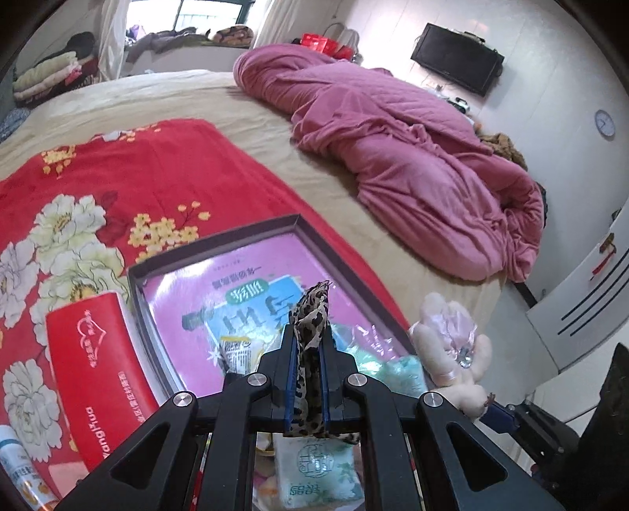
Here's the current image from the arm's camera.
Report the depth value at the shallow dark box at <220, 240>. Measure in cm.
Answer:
Around 26.0 cm.
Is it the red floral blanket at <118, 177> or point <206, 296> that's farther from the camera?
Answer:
The red floral blanket at <118, 177> is further away.
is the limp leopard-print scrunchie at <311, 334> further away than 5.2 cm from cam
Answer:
yes
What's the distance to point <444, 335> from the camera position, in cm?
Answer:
It's 13.8 cm away.
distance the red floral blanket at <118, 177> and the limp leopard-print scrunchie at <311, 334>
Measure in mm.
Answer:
Looks like 416 mm.
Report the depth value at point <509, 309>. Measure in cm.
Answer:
140.9 cm from the camera.
